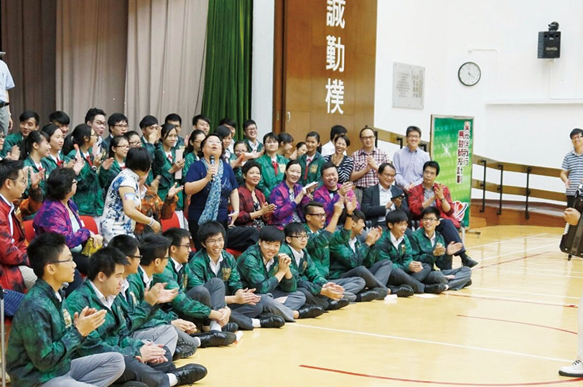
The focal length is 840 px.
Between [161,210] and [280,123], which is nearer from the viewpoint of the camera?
[161,210]

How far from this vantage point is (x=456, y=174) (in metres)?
12.2

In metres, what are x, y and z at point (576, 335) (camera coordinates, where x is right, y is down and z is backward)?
(2.17, 1.09, -6.47)

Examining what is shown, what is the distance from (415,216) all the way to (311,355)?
12.9 feet

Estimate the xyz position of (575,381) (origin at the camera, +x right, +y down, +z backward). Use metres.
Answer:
(1.69, 1.12, -5.04)

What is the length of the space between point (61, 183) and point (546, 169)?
1152cm

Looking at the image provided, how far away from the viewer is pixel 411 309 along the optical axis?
7.28 m

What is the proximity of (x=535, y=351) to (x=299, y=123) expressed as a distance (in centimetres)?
576

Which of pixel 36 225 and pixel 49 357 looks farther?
pixel 36 225

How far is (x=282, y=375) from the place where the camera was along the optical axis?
16.2ft

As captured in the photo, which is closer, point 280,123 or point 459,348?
point 459,348

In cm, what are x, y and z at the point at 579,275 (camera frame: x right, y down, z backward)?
(323, 92, -953)

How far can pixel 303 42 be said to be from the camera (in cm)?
1108

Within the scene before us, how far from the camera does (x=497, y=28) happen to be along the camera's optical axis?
1608 centimetres

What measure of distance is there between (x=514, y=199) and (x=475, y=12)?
3629mm

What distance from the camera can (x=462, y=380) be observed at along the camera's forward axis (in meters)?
4.96

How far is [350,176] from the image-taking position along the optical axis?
936cm

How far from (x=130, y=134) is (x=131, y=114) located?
333 cm

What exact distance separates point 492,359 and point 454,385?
0.79 meters

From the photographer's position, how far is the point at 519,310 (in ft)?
24.0

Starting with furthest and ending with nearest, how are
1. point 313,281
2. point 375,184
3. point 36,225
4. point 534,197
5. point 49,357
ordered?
point 534,197, point 375,184, point 313,281, point 36,225, point 49,357

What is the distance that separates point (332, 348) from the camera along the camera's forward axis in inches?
225

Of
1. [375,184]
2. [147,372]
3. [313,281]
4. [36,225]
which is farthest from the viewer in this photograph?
[375,184]
